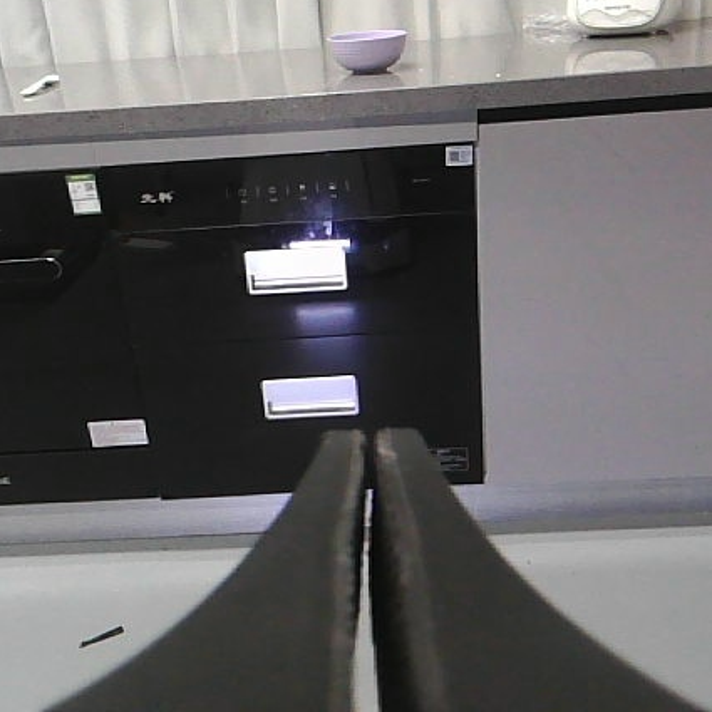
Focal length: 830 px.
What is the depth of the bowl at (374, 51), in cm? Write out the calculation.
Real span ≈ 11.0 cm
Edge pixels: (332, 51), (401, 51)
Span in pixels = 401 - 332 = 69 px
Distance from the camera = focal length * real span / span in pixels = 830 * 11.0 / 69 = 132.3 cm
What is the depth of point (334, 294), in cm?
134.5
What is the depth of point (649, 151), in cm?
122.6
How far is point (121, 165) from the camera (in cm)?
127.0
